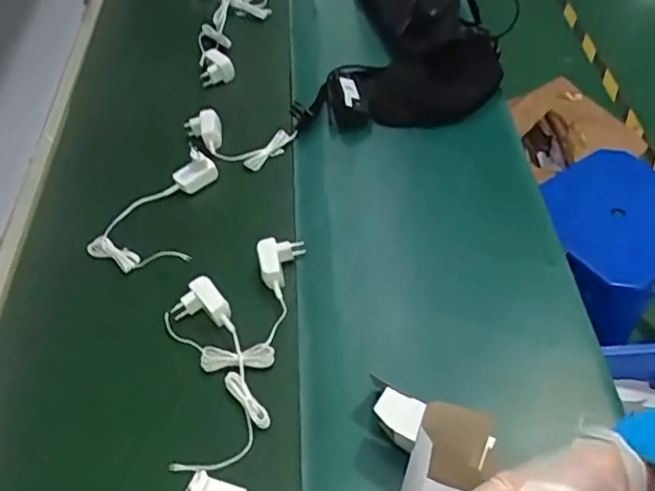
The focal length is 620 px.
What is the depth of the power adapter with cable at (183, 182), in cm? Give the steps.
Edges: (93, 258), (203, 153)
Actual span ≈ 21.5 cm
Apparent span = √((203 − 93)² + (258 − 153)²) = 152 px
Depth = focal length × actual span / apparent span = 620 × 21.5 / 152 = 87.7 cm
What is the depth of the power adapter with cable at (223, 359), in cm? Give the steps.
Edges: (205, 275), (211, 471)
Actual span ≈ 22.7 cm
Apparent span = √((211 − 205)² + (471 − 275)²) = 196 px
Depth = focal length × actual span / apparent span = 620 × 22.7 / 196 = 71.8 cm
